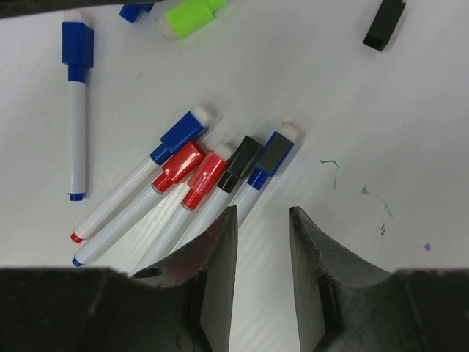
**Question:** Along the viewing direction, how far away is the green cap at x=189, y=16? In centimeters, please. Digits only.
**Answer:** 17.5

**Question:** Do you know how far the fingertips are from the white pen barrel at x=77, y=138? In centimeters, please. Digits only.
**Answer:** 12.7

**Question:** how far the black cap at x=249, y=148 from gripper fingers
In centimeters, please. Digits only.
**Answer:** 4.2

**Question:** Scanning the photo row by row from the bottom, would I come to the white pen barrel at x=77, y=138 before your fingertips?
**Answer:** no

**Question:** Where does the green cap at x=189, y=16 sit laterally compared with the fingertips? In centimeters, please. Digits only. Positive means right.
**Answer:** -4.1

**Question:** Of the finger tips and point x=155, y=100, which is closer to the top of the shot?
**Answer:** point x=155, y=100

